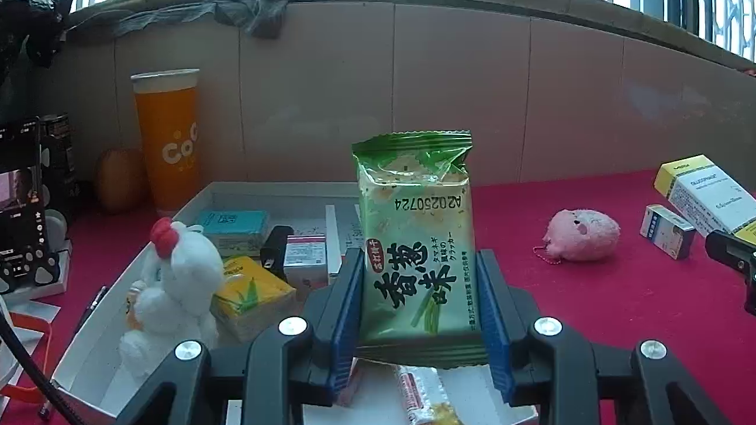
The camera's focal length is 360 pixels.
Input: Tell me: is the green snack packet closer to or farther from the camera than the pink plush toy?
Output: closer
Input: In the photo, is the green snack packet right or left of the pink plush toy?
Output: left
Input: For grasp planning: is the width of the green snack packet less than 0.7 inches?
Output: no
